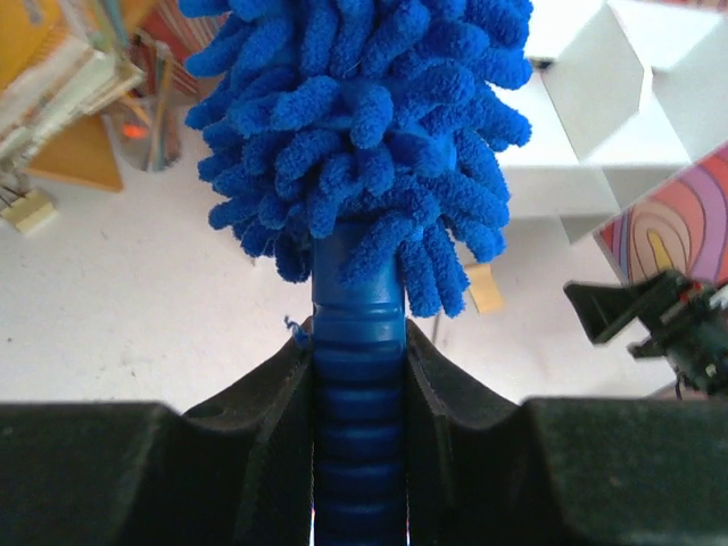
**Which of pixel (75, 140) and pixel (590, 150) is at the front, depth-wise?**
It's pixel (590, 150).

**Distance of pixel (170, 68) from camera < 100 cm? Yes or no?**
Yes.

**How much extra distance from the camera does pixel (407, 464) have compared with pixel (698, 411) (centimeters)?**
I'd say 7.3 cm.

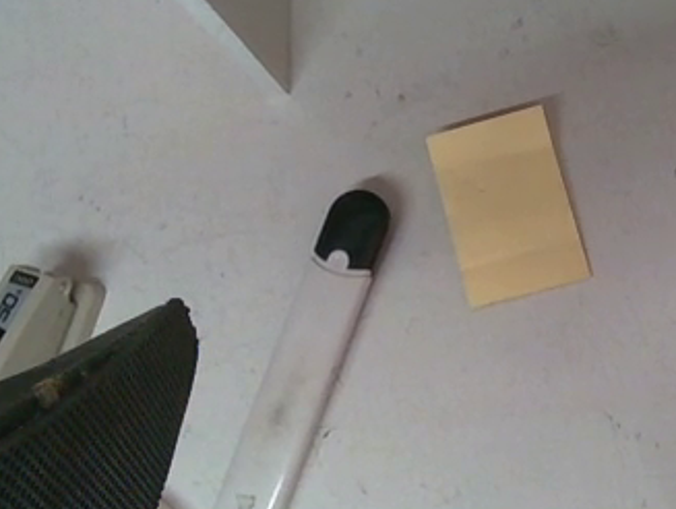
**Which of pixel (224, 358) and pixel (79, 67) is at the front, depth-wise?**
It's pixel (224, 358).

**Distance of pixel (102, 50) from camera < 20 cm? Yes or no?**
No.

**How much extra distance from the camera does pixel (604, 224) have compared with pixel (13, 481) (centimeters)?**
I'd say 22.8 cm.

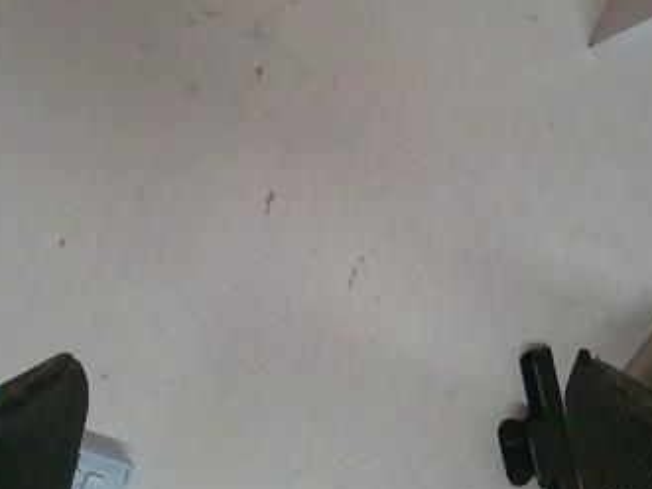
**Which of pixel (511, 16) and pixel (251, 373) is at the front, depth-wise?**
It's pixel (251, 373).

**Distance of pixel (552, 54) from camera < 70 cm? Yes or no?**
Yes.

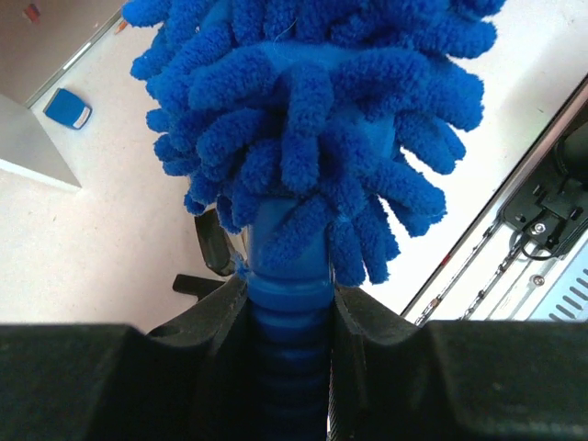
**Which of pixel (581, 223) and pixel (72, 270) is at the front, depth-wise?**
It's pixel (581, 223).

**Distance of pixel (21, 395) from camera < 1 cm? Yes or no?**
No.

